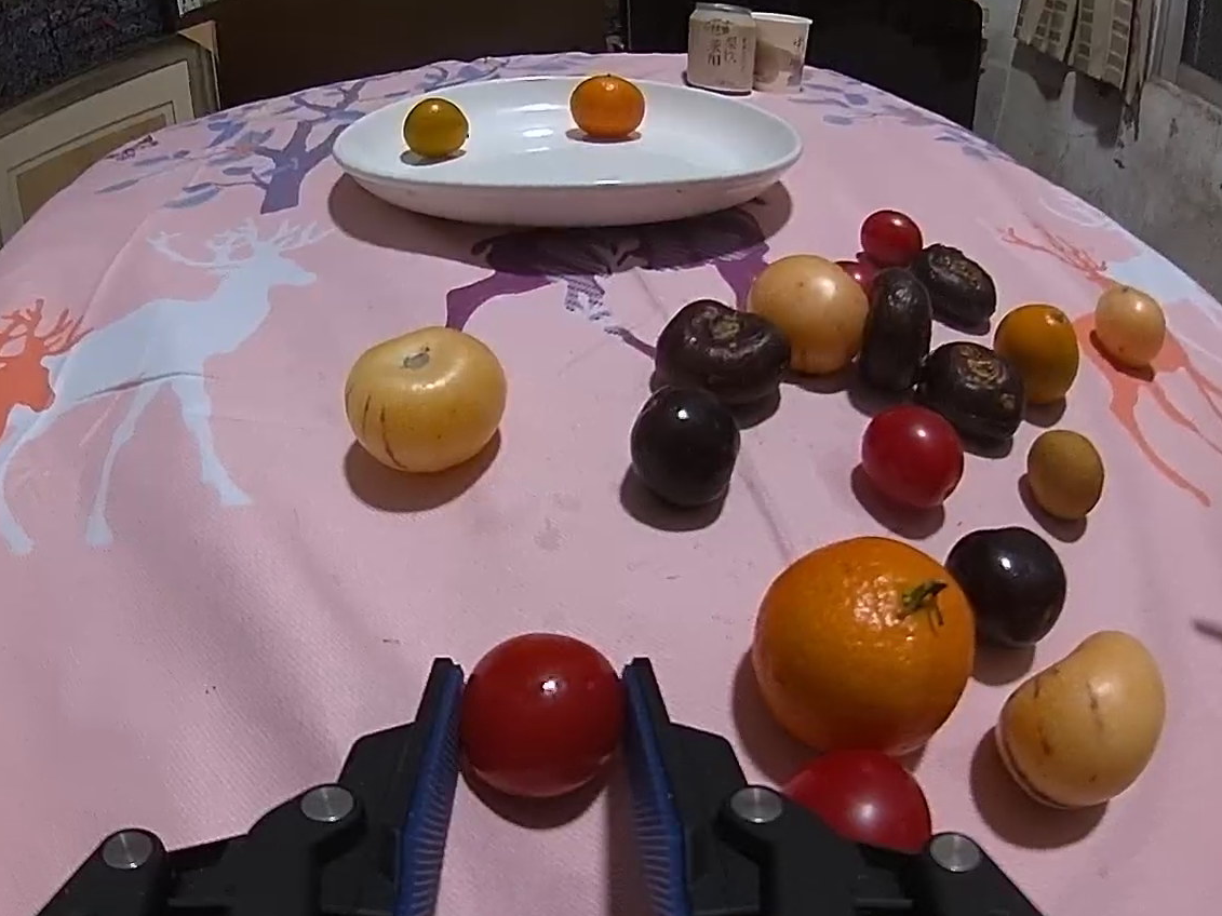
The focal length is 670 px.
**Question:** If you sort the small yellow fruit near (1068, 475) and the red tomato near (539, 729) by negative x ascending, which is at index 0, the red tomato near (539, 729) or the small yellow fruit near (1068, 475)?
**Answer:** The small yellow fruit.

**Question:** Which direction word would mislead someone about where the small yellow fruit near (1068, 475) is relative to the red tomato near (539, 729), left or right?
**Answer:** Left.

**Question:** If you covered the half of the photo that does show the smooth yellow-orange fruit near (426, 398), which half would stay visible, right or left?
**Answer:** Right.

**Question:** Moving straight at a fixed speed, which of the red tomato near (539, 729) or the smooth yellow-orange fruit near (426, 398) would take the camera more seconds to touch?
**Answer:** The smooth yellow-orange fruit.

